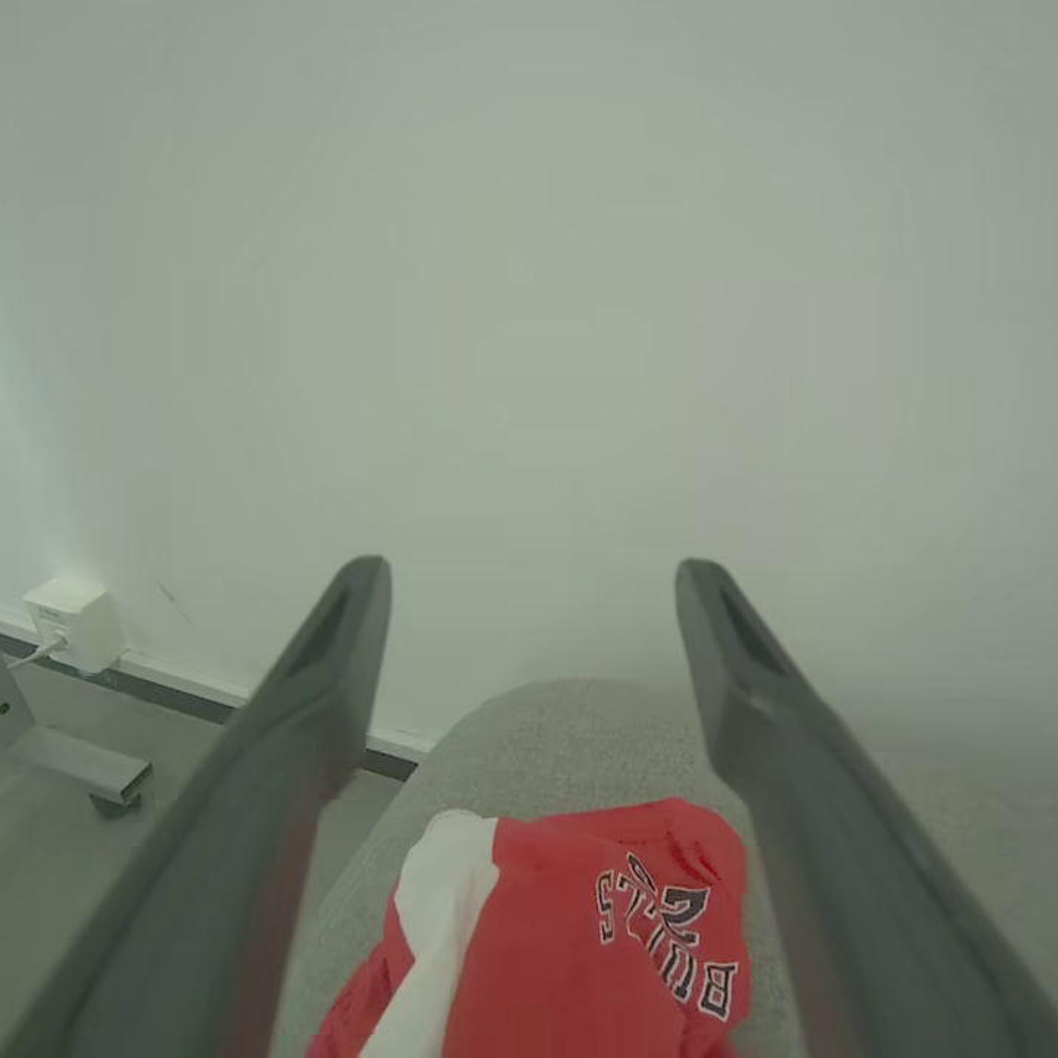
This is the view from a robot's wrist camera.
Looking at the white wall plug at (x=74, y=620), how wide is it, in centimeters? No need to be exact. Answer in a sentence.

The span of the white wall plug at (x=74, y=620) from edge to edge is 9 cm.

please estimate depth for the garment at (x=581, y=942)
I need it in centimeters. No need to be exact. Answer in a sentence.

From the lens, the garment at (x=581, y=942) is about 21 cm away.

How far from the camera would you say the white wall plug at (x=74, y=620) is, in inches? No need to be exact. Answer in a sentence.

The camera is separated from the white wall plug at (x=74, y=620) by 30 in.

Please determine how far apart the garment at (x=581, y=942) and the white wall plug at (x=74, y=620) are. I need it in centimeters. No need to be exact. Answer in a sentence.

The real-world distance between the garment at (x=581, y=942) and the white wall plug at (x=74, y=620) is approximately 74 cm.

